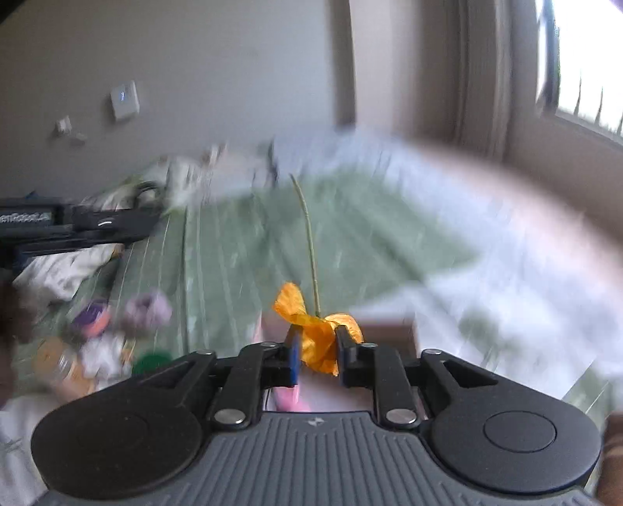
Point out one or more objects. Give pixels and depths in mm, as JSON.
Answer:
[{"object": "orange fabric flower", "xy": [318, 331], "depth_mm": 127}]

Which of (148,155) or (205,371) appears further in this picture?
(148,155)

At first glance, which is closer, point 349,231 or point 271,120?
point 349,231

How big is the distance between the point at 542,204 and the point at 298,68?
4.159 feet

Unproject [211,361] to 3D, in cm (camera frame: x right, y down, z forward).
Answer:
(-3.3, 3.1, 8.3)

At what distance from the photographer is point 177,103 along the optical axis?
1.126m

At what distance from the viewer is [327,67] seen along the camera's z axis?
123.2cm

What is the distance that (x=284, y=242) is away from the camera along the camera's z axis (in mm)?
582

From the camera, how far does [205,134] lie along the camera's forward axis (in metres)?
1.269

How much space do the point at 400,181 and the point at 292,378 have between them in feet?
2.532

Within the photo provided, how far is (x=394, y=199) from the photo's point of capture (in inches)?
27.26

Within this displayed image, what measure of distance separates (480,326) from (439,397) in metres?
0.375

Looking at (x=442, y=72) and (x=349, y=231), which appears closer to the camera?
(x=349, y=231)

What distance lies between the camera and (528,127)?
1067mm

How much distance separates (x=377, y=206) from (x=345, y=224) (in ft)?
0.379

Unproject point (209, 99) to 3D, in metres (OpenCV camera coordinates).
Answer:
(-0.517, -0.787, 1.173)

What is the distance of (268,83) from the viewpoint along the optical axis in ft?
3.974

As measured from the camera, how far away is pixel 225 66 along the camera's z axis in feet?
3.599
